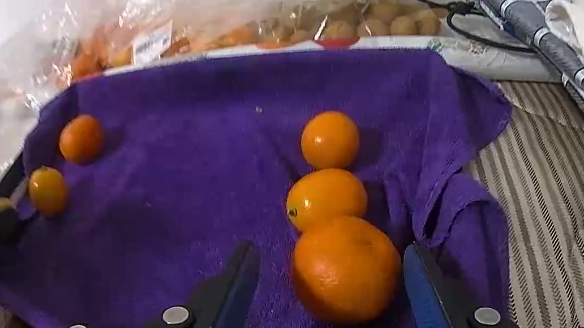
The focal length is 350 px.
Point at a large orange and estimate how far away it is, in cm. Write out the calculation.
Pixel: (344, 260)
Edge pixels: (292, 270), (400, 270)
Apparent size = 400 − 292 = 108 px
Real size ≈ 3.7 cm
Depth = focal length × real size ÷ apparent size = 350 × 3.7 ÷ 108 = 12.0 cm
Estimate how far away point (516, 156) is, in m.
0.186
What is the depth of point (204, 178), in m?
0.199
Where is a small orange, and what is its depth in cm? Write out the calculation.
Pixel: (329, 136)
Edge pixels: (301, 139), (359, 139)
Apparent size = 359 − 301 = 58 px
Real size ≈ 3.0 cm
Depth = focal length × real size ÷ apparent size = 350 × 3.0 ÷ 58 = 18.1 cm
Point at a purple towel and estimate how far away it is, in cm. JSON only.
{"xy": [200, 164], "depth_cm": 20.8}
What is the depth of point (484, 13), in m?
0.259
